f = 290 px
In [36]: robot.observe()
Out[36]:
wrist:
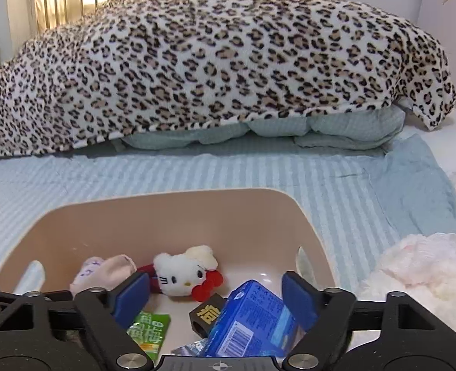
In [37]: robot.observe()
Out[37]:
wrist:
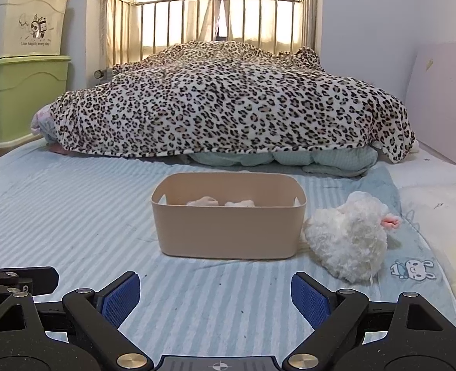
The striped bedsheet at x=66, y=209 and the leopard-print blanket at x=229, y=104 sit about 617 mm from each other.
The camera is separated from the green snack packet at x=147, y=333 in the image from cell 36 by 268 mm.
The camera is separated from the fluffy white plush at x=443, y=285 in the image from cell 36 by 186 mm.
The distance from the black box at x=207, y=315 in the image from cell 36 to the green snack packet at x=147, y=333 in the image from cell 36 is 69 mm.
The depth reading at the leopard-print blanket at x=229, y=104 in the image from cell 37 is 969 mm.
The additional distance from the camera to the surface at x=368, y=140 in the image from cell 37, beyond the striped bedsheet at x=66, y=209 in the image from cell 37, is 264 mm.
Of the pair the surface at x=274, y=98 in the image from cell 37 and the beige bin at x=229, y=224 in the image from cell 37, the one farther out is the surface at x=274, y=98 in the image from cell 37.
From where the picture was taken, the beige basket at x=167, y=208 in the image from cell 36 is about 320 mm away.
